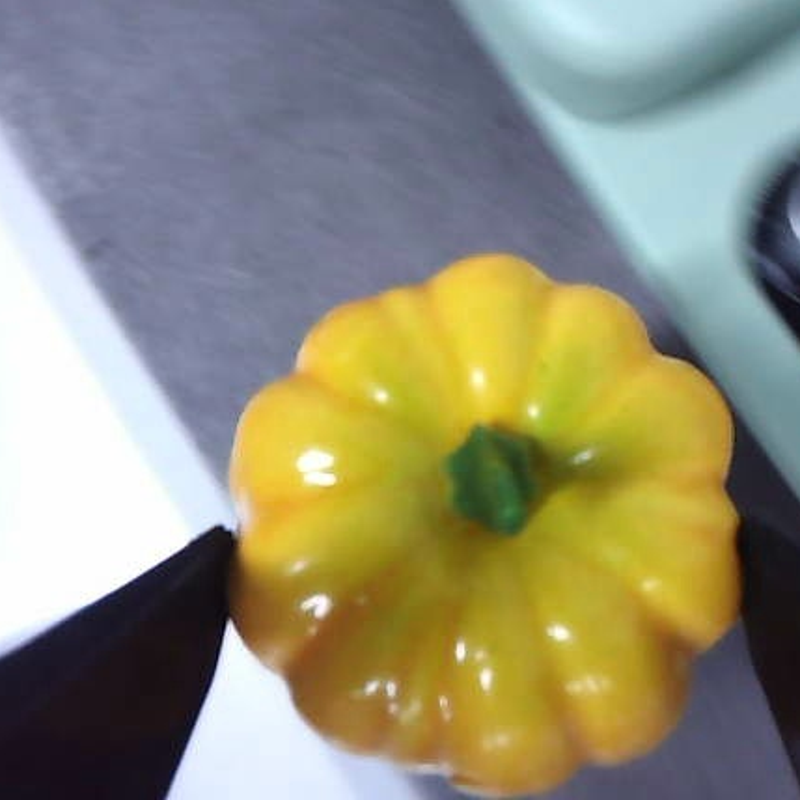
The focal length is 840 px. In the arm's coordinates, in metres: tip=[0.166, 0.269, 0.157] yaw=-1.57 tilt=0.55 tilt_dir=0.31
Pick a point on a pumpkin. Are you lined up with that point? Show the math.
Pumpkin: at (487, 511)
Where the gripper would land: (489, 551)
Error right in the picture ~ 0.003 m
Error up in the picture ~ 0.006 m
Picture right, in the arm's axes = (cos(yaw), sin(yaw)) = (cos(-1.57), sin(-1.57)) = (0.001, -1.000)
Picture up, in the arm's axes = (-sin(yaw), cos(yaw)) = (1.000, 0.001)
Move = error right * picture right + error up * picture up = 0.003 * (0.001, -1.000) + 0.006 * (1.000, 0.001) = (0.006, -0.003) m
New position = tip + move = (0.166, 0.269) + (0.006, -0.003) = (0.172, 0.266) m
Distance to move = sqrt(0.006**2 + (-0.003)**2) = 0.007 m
Lined up (within 0.02 m)? 0.007 < 0.02, so yes
